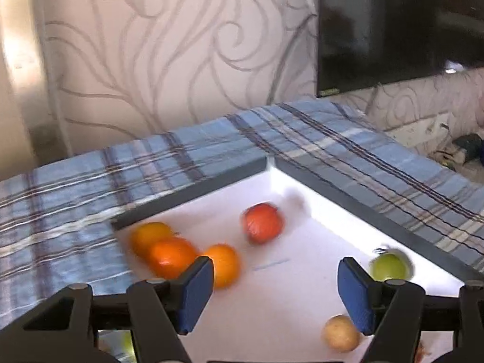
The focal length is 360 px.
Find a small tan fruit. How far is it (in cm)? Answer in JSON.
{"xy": [341, 332], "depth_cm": 19.9}
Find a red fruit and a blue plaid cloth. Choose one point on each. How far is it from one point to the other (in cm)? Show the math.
Red fruit: pixel (261, 222), depth ≈ 29.0 cm
Blue plaid cloth: pixel (17, 240), depth ≈ 29.8 cm
Difference in the image plane ≈ 26.4 cm
Depth difference = 29.8 - 29.0 = 0.8 cm
Total distance = sqrt(difference in the image plane^2 + depth difference^2) = sqrt(26.4^2 + 0.8^2) = 26.4 cm
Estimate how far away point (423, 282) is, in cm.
24.0
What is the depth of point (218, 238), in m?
0.303
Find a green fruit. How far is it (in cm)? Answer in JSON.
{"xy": [391, 266], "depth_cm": 23.8}
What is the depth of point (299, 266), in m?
0.277
